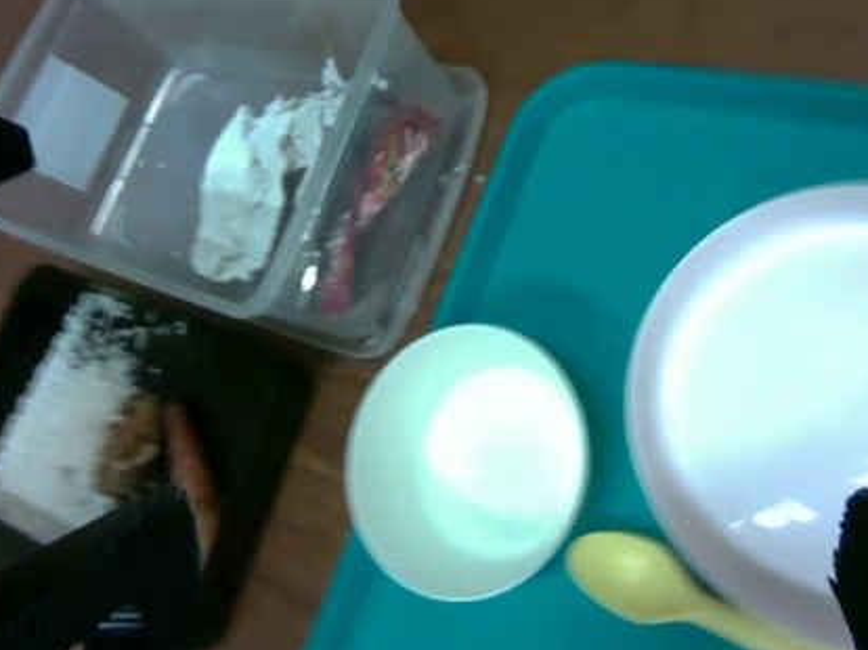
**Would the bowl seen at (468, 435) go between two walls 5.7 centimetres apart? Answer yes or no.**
No.

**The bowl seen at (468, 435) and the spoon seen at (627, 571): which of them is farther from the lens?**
The bowl.

